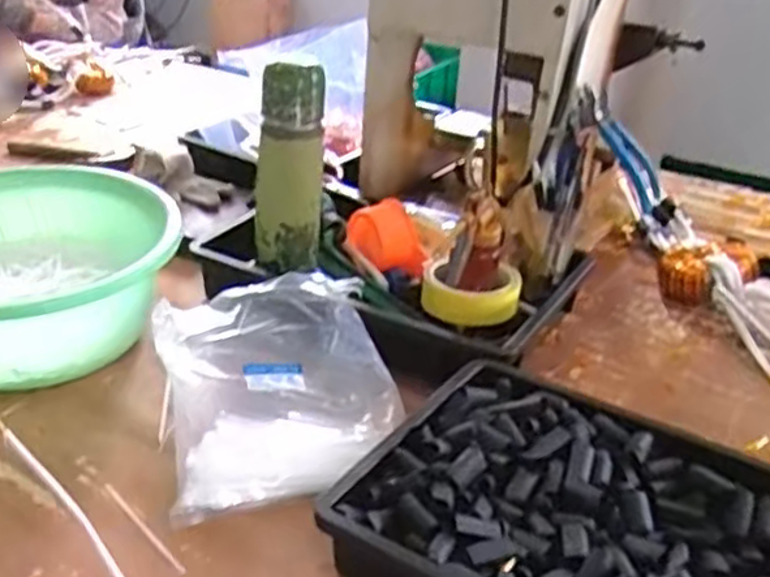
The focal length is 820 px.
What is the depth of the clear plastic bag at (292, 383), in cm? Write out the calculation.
Edges: (160, 436), (398, 388)
Physical size ≈ 20.9 cm
Size in the image = sqrt((398 - 160)^2 + (436 - 388)^2) = 243 px
Depth = focal length * physical size / size in the image = 820 * 20.9 / 243 = 70.5 cm
